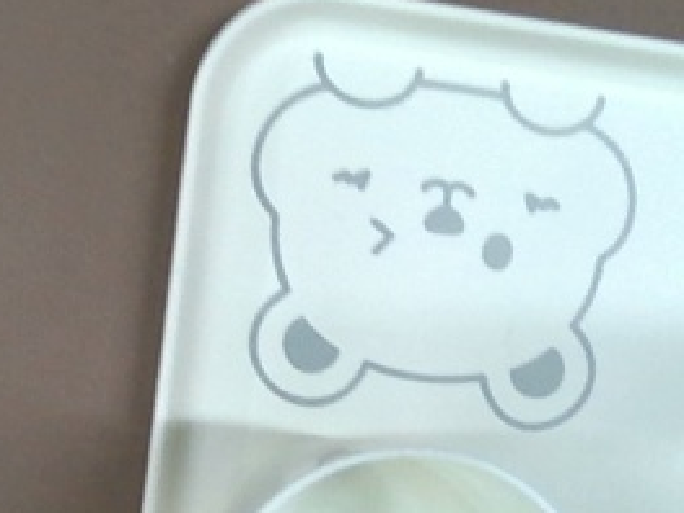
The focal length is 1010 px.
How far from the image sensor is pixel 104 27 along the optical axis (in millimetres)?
254

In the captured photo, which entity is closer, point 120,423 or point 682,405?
point 120,423

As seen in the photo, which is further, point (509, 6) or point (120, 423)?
point (509, 6)

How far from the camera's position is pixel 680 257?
0.278m

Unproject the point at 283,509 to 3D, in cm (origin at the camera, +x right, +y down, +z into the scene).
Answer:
(-1.5, 6.5, 25.3)

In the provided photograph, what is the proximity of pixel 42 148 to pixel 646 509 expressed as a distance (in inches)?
7.31

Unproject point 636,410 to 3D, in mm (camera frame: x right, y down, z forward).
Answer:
(78, 42, 275)

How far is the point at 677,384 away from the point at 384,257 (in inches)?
3.45

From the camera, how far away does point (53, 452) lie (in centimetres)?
24.7

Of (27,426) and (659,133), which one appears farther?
(659,133)

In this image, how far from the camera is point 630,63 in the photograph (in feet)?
0.901

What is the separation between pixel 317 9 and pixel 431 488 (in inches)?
4.94

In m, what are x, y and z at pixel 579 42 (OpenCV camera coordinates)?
(0.059, -0.053, 0.269)

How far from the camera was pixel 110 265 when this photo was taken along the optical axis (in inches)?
9.92

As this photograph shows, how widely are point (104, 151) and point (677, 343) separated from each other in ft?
0.522

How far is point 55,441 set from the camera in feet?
0.811

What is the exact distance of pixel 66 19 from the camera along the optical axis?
0.253 meters

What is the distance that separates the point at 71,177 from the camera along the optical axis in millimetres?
251

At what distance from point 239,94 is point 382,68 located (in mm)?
37

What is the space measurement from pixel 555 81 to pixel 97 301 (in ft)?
0.430

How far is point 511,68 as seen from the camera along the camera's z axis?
27.0 cm
